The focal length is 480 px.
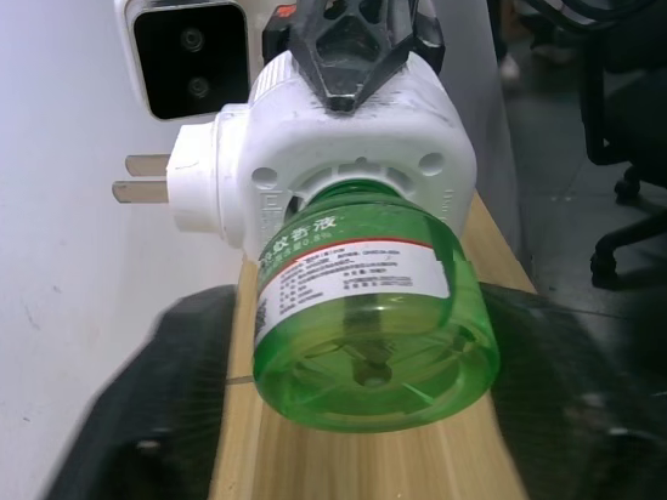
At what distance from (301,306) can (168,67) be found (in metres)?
0.131

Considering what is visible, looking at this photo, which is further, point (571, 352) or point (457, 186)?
point (457, 186)

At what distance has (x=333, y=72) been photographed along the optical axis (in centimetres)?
10.1

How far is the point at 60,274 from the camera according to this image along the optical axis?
15.19 inches

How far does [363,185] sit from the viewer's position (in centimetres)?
10.3

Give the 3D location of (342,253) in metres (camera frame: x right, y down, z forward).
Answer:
(0.001, 0.001, 0.075)

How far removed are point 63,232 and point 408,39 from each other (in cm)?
39.1

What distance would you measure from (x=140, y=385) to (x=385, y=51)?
8.4cm

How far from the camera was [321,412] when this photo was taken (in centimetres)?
8.6

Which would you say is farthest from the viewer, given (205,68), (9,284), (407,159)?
(9,284)

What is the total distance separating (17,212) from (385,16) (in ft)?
1.198

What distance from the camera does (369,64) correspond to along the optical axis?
0.338ft

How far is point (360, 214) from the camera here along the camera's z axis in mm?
81

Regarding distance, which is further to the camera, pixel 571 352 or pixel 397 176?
pixel 397 176

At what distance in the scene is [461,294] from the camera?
76mm

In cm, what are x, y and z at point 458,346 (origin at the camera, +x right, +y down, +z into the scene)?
(2.0, 1.5, 7.6)

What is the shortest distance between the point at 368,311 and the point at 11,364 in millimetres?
342

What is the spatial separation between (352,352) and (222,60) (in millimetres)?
133

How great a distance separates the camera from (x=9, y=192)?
1.195ft

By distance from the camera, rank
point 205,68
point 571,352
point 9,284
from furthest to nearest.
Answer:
1. point 9,284
2. point 205,68
3. point 571,352

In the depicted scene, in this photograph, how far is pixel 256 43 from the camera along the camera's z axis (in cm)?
17.3

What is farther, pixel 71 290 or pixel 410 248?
pixel 71 290

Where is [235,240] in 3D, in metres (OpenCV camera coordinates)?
(-0.024, -0.002, 0.116)
